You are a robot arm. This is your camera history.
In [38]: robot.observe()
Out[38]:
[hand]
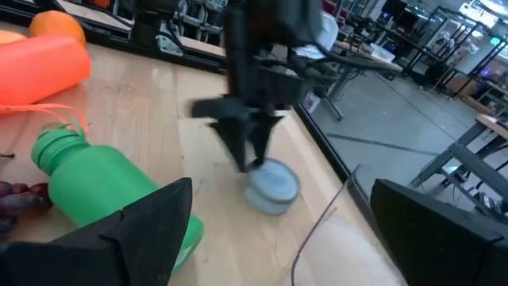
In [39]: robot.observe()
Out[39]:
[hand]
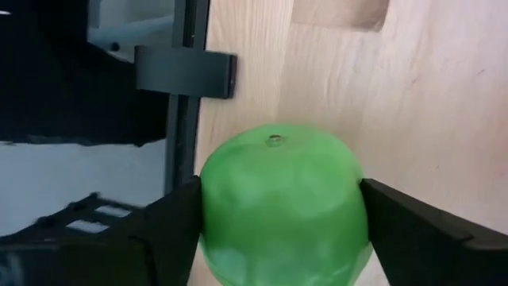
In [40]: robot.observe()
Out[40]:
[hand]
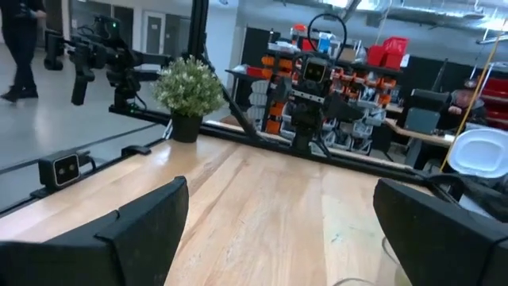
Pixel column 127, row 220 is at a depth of 2.6 inches.
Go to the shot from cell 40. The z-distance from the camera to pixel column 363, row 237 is 16.8 inches.
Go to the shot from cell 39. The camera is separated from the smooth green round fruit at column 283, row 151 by 3.6 inches.
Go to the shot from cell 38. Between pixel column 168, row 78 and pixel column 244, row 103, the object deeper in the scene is pixel column 168, row 78.
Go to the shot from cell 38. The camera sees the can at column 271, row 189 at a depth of 13.6 inches.
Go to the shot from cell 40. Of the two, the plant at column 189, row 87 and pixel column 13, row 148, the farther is pixel column 13, row 148.
